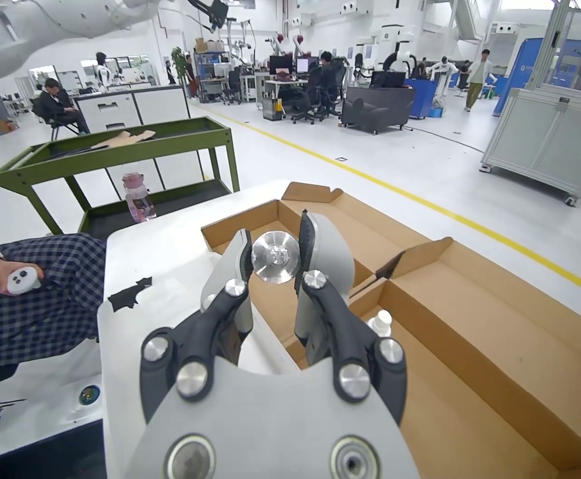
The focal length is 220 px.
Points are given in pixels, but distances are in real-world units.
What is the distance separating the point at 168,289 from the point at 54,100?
4.839 m

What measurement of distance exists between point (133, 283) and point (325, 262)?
0.510m

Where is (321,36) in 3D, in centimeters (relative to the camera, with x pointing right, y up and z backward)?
(90.8, 477.8, -520.6)

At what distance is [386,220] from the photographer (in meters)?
0.581

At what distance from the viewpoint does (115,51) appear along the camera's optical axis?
4.591m

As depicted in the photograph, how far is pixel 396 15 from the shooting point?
409.5cm

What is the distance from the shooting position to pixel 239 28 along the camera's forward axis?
5024mm

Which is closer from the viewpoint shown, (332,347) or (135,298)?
(332,347)

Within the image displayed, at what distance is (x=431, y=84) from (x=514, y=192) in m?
2.594

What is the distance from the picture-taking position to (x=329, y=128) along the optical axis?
3.568 m

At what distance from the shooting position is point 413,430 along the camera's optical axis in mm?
249

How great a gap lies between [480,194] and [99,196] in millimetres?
3486

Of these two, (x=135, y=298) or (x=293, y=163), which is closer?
(x=135, y=298)

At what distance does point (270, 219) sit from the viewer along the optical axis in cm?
58.9

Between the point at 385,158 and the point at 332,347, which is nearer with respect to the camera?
the point at 332,347

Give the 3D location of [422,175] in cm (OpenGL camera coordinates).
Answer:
(137.2, 51.8, -210.8)

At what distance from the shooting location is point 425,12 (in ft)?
12.632
